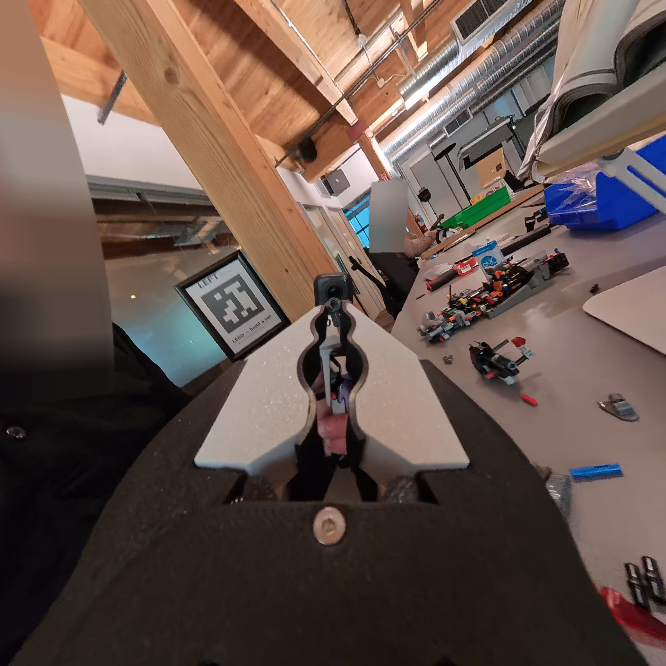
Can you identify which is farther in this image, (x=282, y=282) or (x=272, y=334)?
(x=272, y=334)

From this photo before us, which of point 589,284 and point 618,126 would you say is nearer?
point 618,126

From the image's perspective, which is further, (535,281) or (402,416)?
(535,281)

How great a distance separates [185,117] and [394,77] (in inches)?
202.57

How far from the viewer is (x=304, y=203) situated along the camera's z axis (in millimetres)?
4842

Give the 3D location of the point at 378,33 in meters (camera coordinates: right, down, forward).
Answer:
(0.593, -3.863, 3.604)

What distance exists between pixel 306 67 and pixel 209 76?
3.045m

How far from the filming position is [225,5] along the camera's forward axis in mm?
2371

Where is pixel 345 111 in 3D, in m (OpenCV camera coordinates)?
(0.188, -3.373, 4.255)

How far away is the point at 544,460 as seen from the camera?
19.1 cm

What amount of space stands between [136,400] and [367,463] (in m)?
0.374

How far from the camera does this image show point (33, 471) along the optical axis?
0.233m

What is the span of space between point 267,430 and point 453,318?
454 mm

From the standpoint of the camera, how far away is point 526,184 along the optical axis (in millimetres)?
2564

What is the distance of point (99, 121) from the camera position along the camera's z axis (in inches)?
81.65

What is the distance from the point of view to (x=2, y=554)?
0.192 metres

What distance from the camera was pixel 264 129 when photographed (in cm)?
412.8
